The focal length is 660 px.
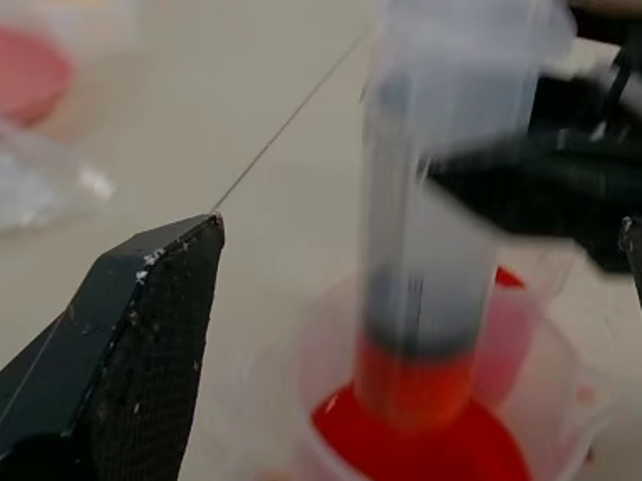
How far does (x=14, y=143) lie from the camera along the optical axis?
0.370 m

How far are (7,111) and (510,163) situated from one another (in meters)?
0.389

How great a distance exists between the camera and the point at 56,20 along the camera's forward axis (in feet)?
1.594

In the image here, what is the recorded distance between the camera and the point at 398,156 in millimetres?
146

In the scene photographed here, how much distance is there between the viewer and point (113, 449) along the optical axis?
0.215 ft

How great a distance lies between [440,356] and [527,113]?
0.077 m

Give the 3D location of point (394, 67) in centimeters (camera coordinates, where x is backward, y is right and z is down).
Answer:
(-13.4, 1.5, -3.6)

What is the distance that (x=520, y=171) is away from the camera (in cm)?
13.4

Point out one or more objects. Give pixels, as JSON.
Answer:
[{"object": "red liquid", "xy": [419, 451]}]

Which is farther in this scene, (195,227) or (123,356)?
(195,227)

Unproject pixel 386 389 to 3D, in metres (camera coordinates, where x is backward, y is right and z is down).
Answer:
(-0.199, 0.020, 0.044)

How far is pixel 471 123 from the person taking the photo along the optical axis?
5.41 inches

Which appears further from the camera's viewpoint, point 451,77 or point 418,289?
point 418,289

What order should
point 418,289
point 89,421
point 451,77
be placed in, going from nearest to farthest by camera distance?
1. point 89,421
2. point 451,77
3. point 418,289

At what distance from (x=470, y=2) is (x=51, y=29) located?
1.458ft

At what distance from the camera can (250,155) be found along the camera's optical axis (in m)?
0.458

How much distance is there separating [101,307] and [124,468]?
0.016 m

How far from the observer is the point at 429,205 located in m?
0.151
